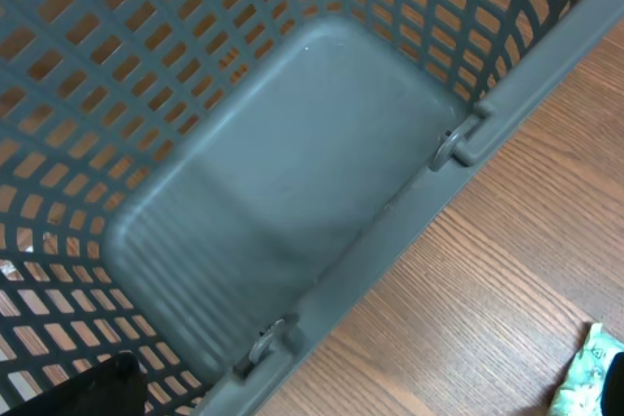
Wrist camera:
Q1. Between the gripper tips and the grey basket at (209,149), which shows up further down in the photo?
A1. The gripper tips

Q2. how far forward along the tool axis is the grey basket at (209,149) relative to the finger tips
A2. 37.0 centimeters

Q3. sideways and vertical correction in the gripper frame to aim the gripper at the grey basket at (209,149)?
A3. Left: 15.5 centimeters; down: 4.8 centimeters

